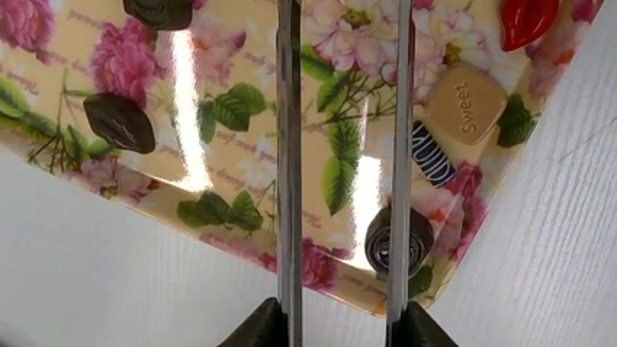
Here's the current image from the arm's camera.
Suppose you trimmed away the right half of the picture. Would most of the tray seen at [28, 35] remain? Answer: yes
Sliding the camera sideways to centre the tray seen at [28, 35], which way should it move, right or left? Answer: left
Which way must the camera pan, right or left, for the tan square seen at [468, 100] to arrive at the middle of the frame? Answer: right
